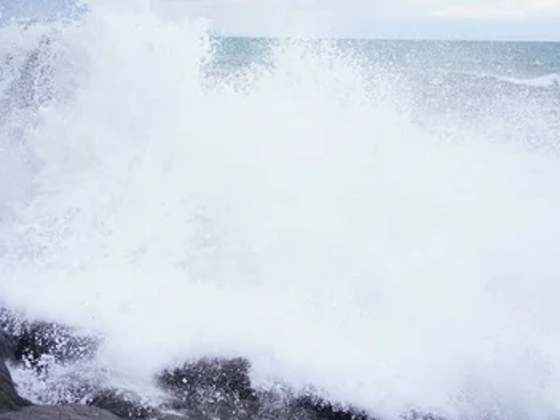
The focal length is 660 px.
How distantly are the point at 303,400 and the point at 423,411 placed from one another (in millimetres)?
907

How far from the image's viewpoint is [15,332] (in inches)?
194

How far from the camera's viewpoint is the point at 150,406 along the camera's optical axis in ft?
13.8

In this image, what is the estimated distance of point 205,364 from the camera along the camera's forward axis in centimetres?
471

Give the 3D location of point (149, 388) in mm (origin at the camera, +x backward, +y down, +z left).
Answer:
(-4440, 1187, 876)

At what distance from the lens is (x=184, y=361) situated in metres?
4.71

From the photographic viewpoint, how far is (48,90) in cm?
869

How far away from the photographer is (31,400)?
4.29 meters

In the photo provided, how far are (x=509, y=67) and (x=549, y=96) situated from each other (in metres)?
14.6

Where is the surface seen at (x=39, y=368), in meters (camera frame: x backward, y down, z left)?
(-4.58, 1.10, 1.68)

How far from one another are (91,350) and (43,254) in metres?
1.76

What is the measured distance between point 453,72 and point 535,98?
258 inches

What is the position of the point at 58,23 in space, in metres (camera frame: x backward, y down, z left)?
(-9.46, -2.76, 3.28)

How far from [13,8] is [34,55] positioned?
3819 millimetres

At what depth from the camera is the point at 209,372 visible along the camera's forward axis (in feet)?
15.3

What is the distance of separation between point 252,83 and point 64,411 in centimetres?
622

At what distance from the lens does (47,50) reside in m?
9.09

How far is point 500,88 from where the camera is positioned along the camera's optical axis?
24750mm
